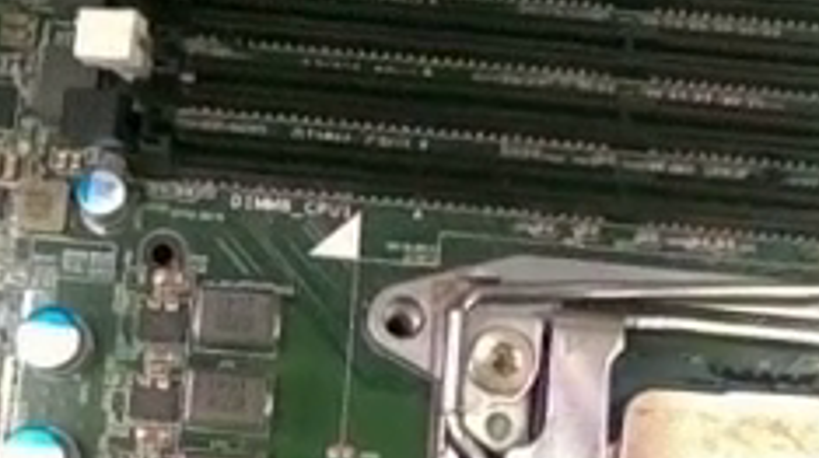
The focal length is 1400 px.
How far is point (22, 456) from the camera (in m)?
0.169
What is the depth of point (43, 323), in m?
0.172
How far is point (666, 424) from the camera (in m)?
0.173
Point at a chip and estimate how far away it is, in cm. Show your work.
Pixel: (239, 319)
Opposite edges: (194, 319), (281, 319)
Size in the image = 281 - 194 = 87 px
Real size: about 1.1 cm
Depth = focal length * real size / size in the image = 1400 * 1.1 / 87 = 17.7 cm
